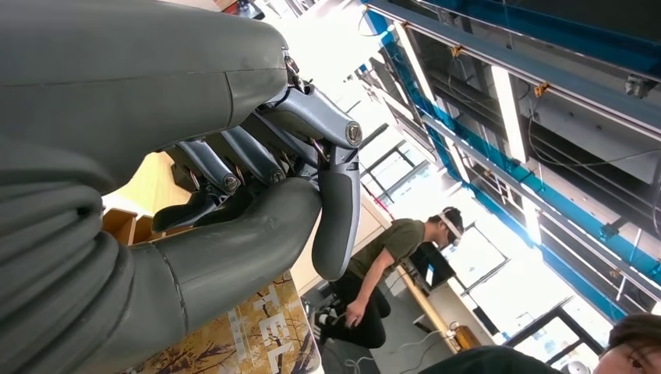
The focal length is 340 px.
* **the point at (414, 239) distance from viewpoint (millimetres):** 1755
